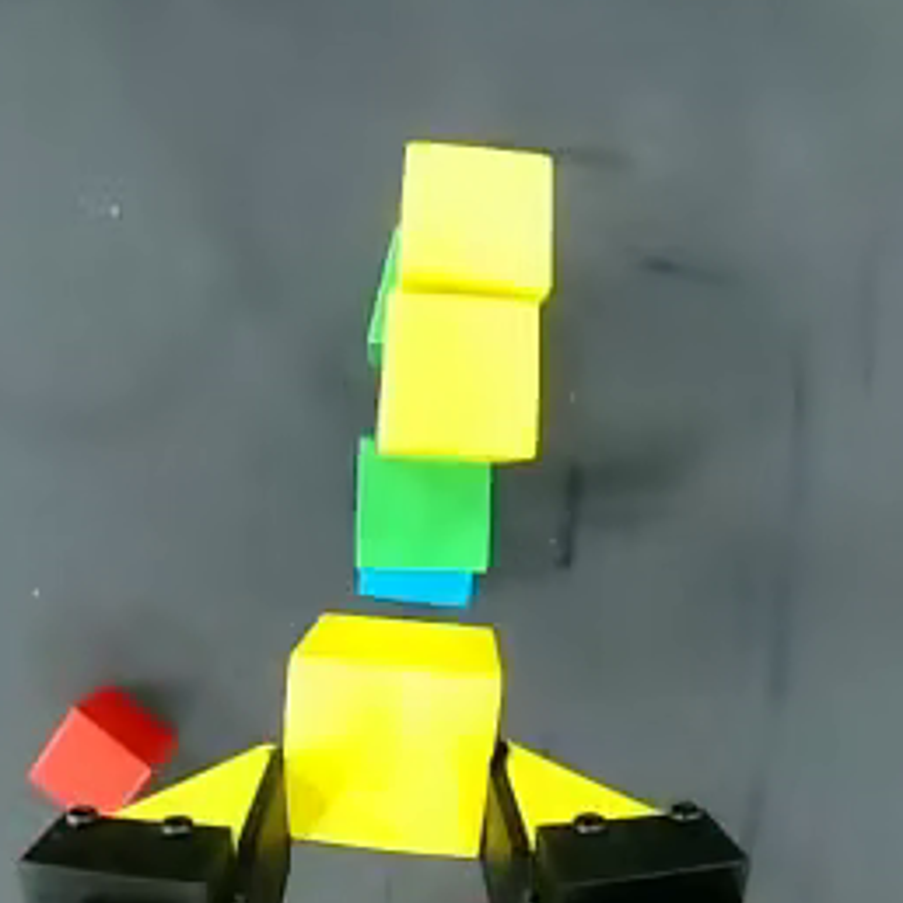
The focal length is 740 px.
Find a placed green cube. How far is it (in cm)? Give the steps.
Pixel: (425, 509)
Opposite edges: (359, 503), (489, 507)
Size in the image = √((489 - 359)² + (507 - 503)²) = 130 px
Actual size ≈ 2.9 cm
Depth = focal length · actual size / size in the image = 740 · 2.9 / 130 = 16.5 cm
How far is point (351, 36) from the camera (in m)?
0.228
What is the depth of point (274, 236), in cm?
22.5
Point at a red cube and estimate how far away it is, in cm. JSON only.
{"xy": [103, 747], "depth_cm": 18.9}
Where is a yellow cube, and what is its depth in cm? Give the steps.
Pixel: (463, 362)
Opposite edges: (456, 456), (463, 295)
Size in the image = √((463 - 456)² + (456 - 295)²) = 161 px
Actual size ≈ 3.1 cm
Depth = focal length · actual size / size in the image = 740 · 3.1 / 161 = 14.2 cm
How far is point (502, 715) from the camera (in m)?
0.225
